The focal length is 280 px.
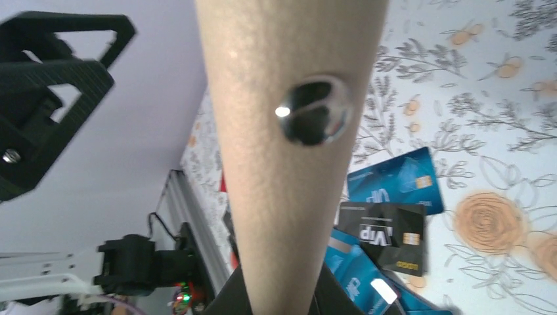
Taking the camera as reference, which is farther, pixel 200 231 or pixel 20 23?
pixel 200 231

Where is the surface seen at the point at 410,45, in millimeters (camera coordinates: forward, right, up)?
(254, 119, 104)

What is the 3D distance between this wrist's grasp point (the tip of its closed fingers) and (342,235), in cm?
18.7

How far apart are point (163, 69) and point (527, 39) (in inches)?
24.47

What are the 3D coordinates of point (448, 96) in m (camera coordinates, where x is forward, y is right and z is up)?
(0.219, 0.132, 0.049)

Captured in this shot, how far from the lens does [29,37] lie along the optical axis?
0.203m

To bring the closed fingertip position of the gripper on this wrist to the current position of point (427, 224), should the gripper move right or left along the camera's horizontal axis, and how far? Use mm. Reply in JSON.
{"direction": "right", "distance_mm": 111}

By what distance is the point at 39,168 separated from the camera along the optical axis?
15.2 centimetres

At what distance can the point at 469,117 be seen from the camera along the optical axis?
204mm

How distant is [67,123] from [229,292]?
0.138 m

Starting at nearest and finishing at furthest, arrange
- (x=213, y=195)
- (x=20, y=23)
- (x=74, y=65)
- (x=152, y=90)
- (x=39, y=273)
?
(x=74, y=65) < (x=20, y=23) < (x=39, y=273) < (x=213, y=195) < (x=152, y=90)

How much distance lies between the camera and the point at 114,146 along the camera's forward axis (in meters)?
0.653

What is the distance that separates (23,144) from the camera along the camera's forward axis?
0.486 feet

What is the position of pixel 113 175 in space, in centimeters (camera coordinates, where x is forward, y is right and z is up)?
(68.5, -40.5, -3.8)

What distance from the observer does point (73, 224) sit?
2.262 feet

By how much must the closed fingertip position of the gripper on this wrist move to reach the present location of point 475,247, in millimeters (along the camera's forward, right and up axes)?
(91, 129, -25)

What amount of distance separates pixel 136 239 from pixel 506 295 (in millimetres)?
462

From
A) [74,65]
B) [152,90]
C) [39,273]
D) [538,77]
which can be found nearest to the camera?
[74,65]

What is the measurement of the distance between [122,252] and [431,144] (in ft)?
1.455

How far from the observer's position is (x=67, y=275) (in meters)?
0.385

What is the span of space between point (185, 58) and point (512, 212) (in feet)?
2.100

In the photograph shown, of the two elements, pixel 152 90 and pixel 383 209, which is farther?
pixel 152 90

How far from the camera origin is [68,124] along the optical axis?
149 mm

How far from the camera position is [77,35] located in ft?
1.716

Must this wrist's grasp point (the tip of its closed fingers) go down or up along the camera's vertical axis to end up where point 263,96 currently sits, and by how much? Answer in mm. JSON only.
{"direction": "up", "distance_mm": 43}

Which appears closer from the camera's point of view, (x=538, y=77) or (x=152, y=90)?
(x=538, y=77)

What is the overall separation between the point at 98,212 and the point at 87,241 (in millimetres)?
91
